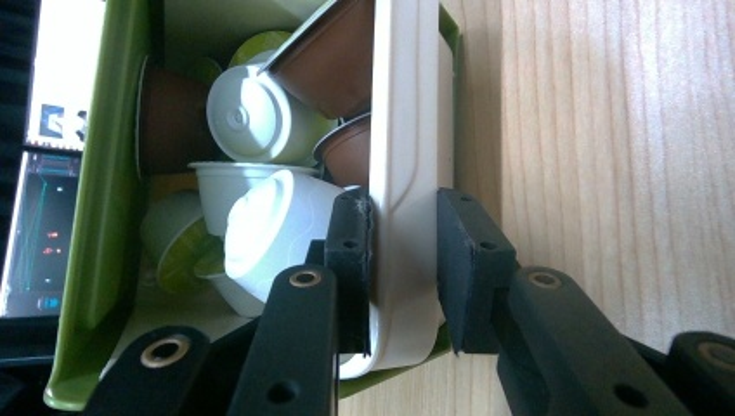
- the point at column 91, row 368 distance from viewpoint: 3.7 inches
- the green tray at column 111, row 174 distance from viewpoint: 4.2 inches
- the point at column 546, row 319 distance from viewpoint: 2.3 inches
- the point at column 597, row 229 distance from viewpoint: 4.3 inches
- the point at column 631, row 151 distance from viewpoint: 4.0 inches
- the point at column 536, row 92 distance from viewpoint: 5.2 inches
